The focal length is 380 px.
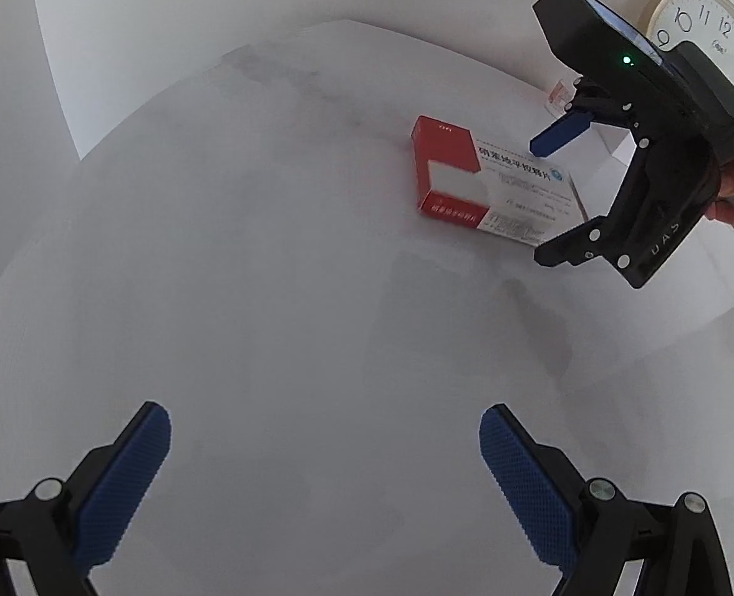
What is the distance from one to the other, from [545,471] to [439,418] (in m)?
0.087

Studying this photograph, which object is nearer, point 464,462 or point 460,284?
point 464,462

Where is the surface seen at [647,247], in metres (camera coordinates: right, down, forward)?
(0.134, -0.024, 0.145)

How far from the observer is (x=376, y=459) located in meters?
0.148

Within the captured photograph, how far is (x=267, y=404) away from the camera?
14.6cm

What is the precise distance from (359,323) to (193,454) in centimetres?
9.1

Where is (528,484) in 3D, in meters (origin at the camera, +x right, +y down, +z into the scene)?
(0.042, 0.046, 0.082)

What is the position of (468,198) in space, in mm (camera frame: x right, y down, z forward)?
(58, -56, 209)

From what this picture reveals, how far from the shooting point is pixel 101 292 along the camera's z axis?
14.5 cm

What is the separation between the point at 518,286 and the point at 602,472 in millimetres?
121

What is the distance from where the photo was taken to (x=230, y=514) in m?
0.122

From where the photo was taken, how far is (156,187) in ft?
0.585

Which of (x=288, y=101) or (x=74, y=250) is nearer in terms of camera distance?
(x=74, y=250)

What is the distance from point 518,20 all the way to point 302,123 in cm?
30.4

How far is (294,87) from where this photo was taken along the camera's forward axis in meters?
0.248

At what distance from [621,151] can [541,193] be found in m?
0.242

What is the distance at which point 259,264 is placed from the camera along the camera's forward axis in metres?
0.174

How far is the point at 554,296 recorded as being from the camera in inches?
8.63

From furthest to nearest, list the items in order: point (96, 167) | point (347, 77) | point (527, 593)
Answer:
1. point (347, 77)
2. point (96, 167)
3. point (527, 593)

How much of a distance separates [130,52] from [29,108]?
7.28 inches

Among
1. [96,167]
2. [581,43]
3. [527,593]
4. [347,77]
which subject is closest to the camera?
[581,43]

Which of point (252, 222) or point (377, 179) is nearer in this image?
point (252, 222)

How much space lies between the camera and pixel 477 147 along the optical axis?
23.8 cm
